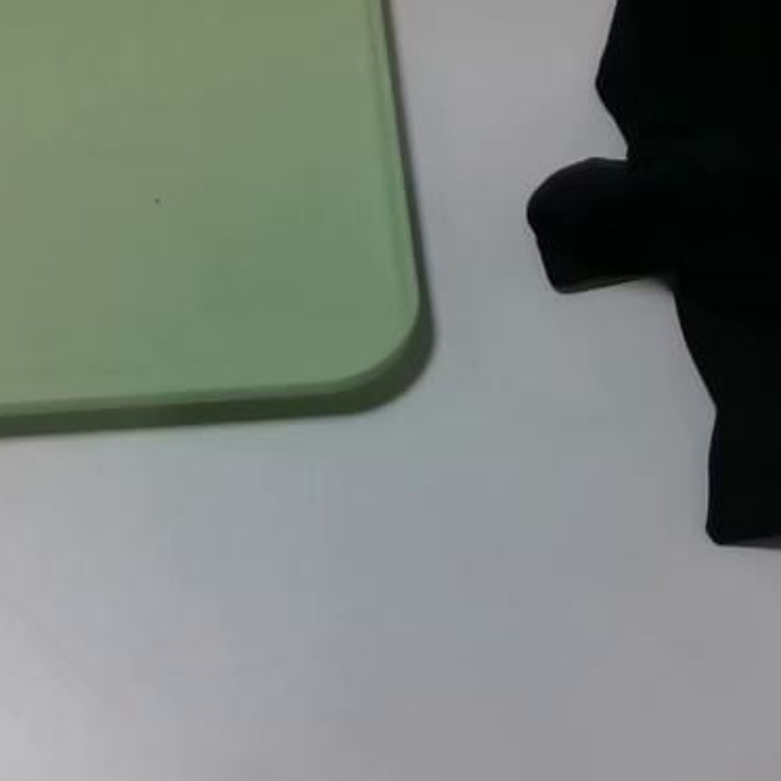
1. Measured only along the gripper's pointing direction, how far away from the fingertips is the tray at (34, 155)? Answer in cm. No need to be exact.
34
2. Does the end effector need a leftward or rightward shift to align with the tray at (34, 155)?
left
